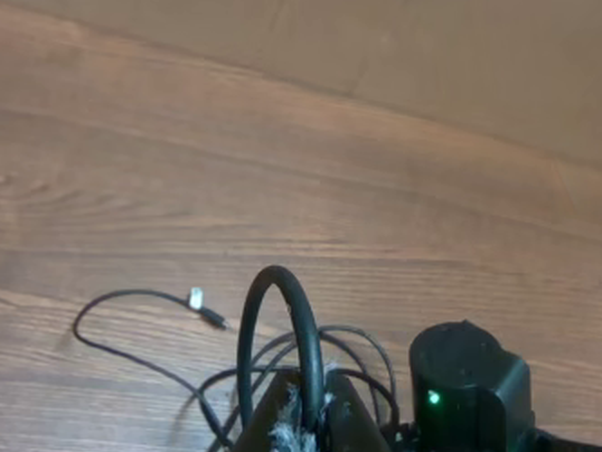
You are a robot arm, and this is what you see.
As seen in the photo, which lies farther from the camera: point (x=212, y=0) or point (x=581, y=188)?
Point (x=581, y=188).
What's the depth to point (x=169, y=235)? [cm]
61.8 centimeters.
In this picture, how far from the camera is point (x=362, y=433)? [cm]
7.3 centimeters.
